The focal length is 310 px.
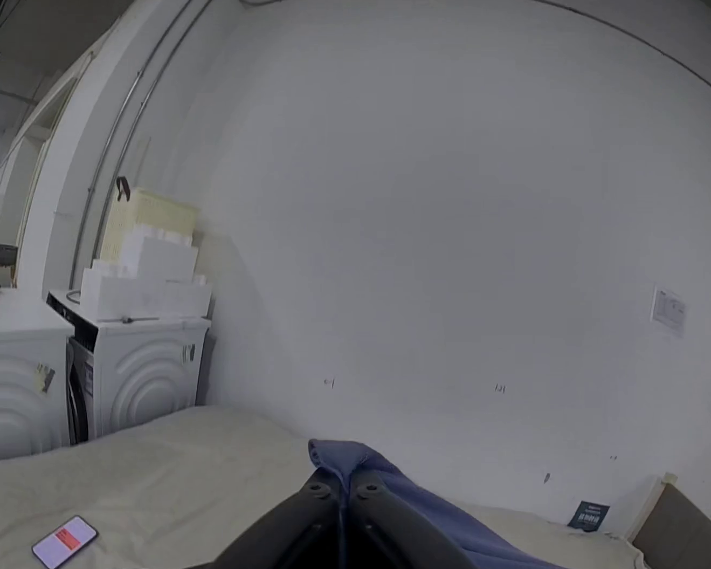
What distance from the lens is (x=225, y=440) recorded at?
90.7 cm

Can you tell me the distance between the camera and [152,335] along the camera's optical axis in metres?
0.948

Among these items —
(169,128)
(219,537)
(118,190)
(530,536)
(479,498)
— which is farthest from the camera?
(169,128)

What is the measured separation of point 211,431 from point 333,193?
3.493 feet

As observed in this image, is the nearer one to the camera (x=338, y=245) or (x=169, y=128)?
(x=338, y=245)

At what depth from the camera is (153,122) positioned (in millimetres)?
1467

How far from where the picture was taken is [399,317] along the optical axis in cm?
113.0

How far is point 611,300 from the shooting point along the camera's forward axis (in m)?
0.897

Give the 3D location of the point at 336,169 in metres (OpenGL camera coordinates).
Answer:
(-0.080, 0.504, -1.285)

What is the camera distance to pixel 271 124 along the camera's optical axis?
4.677 ft

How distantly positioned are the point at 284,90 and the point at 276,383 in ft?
4.926

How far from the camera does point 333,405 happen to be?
3.801 ft

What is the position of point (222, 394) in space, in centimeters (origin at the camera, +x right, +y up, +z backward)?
(-65.0, -52.1, -132.6)

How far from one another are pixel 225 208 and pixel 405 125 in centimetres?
94.2

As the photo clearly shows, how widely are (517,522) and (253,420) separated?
1.142 metres

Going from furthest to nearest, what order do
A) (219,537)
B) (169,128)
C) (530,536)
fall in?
(169,128)
(530,536)
(219,537)

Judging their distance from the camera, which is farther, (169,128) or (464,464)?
(169,128)

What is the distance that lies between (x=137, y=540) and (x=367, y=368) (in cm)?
94.8

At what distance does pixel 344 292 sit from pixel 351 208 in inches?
13.56

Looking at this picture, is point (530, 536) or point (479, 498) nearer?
point (530, 536)

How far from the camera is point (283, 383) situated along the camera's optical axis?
1.236 metres

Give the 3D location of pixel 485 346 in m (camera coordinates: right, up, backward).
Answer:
(0.473, -0.211, -1.023)

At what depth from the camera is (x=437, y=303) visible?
1.096 meters
